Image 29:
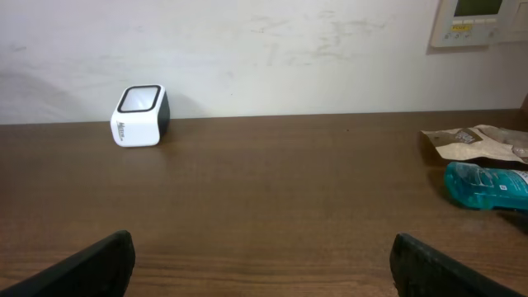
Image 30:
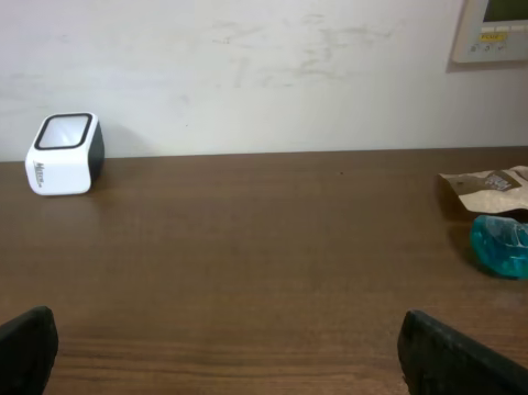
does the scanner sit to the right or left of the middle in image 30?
left
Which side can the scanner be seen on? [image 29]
left
